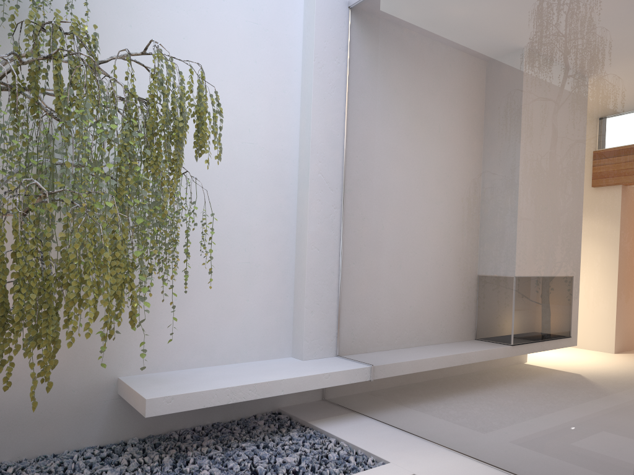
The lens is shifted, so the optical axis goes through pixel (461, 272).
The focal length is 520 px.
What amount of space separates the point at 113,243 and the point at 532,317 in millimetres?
1907

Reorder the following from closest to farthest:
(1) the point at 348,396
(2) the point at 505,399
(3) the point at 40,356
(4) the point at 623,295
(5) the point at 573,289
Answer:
1. (3) the point at 40,356
2. (4) the point at 623,295
3. (5) the point at 573,289
4. (2) the point at 505,399
5. (1) the point at 348,396

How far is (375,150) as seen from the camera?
3840mm

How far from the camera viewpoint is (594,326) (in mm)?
2499

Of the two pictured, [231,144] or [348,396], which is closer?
[231,144]

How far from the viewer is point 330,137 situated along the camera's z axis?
4066mm

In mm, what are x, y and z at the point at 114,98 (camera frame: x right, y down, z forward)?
(-1604, -792, 2367)

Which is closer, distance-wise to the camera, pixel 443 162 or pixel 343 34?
pixel 443 162

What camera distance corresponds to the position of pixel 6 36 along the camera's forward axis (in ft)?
9.43

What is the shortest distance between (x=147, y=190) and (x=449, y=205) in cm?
161

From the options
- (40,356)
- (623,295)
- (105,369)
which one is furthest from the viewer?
(105,369)

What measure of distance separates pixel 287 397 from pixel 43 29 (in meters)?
2.81

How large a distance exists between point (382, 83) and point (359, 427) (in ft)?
8.09

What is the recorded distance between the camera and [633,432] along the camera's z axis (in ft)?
7.69

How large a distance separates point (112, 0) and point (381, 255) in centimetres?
230

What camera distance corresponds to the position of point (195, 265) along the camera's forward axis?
3.60 metres

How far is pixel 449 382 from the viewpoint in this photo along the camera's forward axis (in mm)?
3221

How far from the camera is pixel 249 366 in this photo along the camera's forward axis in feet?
12.2

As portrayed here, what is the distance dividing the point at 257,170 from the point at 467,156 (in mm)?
1713

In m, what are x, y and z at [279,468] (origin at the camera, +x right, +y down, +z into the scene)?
(-1.02, 1.11, 2.95)

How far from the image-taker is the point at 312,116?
13.0 feet

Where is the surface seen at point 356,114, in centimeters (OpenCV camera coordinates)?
(-85, -123, 404)

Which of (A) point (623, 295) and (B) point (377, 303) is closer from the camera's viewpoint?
(A) point (623, 295)
